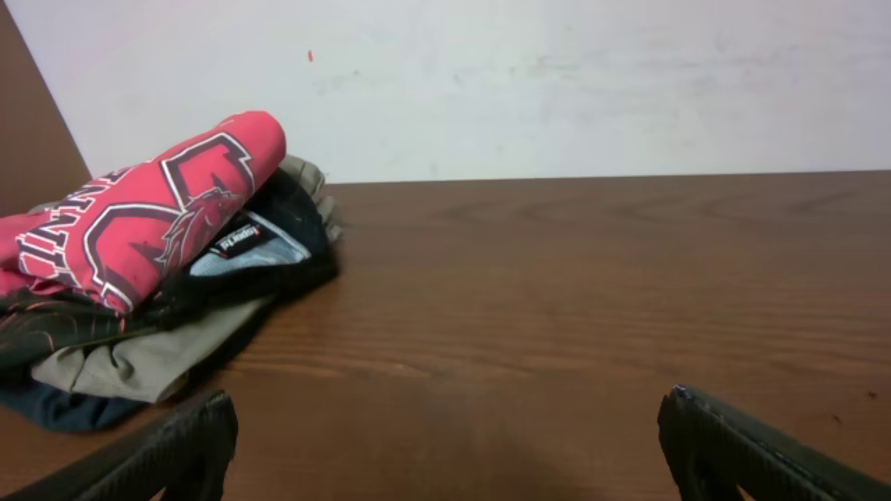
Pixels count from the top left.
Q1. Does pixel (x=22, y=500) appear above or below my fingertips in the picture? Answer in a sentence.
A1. In the picture, pixel (x=22, y=500) is below the fingertips.

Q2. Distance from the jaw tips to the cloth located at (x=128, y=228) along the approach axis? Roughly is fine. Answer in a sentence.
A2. In the gripper's forward direction, the gap from the tips to the cloth located at (x=128, y=228) measures 19cm.

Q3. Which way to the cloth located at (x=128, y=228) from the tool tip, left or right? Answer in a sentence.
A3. Horizontally, the cloth located at (x=128, y=228) is offset from the gripper to the left.

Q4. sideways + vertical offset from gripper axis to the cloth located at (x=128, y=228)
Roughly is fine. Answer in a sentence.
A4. The in-plane displacement from the gripper axis to the cloth located at (x=128, y=228) amounts to 20cm to the left and 4cm down.

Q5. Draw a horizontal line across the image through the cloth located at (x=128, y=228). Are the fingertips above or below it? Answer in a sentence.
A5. In the image, the fingertips are below the cloth located at (x=128, y=228).

